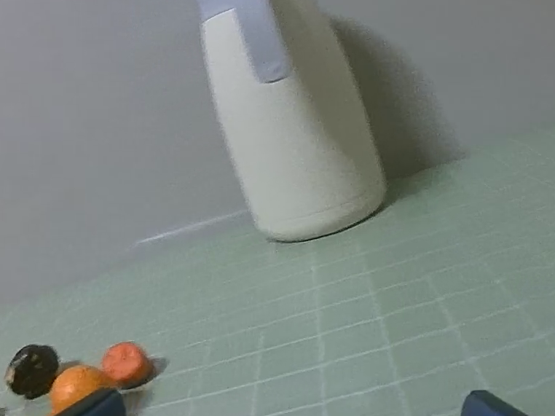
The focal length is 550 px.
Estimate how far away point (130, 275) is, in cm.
55.4
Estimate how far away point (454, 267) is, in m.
0.343
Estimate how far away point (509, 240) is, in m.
0.351
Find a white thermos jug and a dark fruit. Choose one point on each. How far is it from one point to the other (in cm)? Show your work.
White thermos jug: at (293, 122), depth ≈ 43.3 cm
Dark fruit: at (30, 371), depth ≈ 34.9 cm
Gap across the image ≈ 26.8 cm
Depth gap = 43.3 − 34.9 = 8.4 cm
Distance = √(gap across the image² + depth gap²) = √(26.8² + 8.4²) = 28.1 cm
